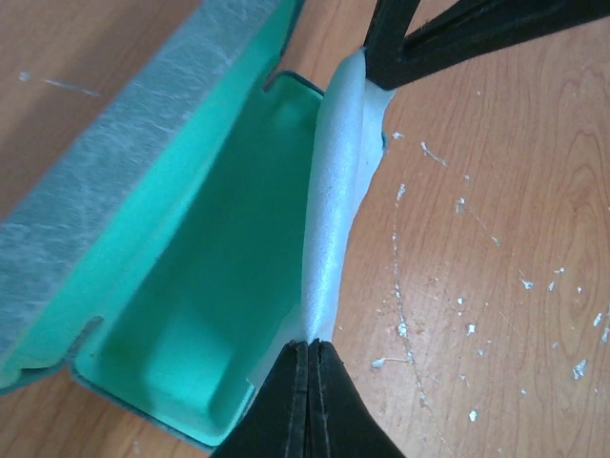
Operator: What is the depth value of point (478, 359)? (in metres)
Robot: about 0.190 m
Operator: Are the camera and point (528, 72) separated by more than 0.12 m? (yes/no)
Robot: yes
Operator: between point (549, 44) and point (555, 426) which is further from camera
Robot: point (549, 44)
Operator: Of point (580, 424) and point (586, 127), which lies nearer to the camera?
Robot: point (580, 424)
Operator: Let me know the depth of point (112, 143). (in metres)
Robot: about 0.085 m
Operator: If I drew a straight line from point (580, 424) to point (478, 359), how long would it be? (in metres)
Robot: about 0.068 m
